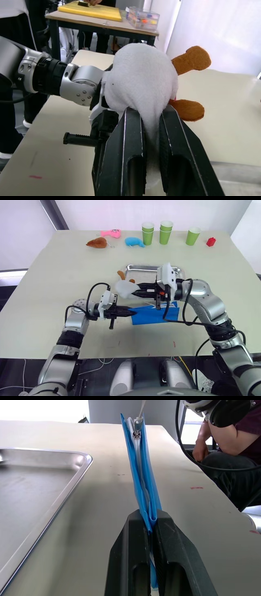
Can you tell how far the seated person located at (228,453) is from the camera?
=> 69.6 centimetres from the camera.
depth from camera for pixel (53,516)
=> Somewhere near 17.5 centimetres.
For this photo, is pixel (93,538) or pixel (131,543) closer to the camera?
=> Pixel (131,543) is closer to the camera.
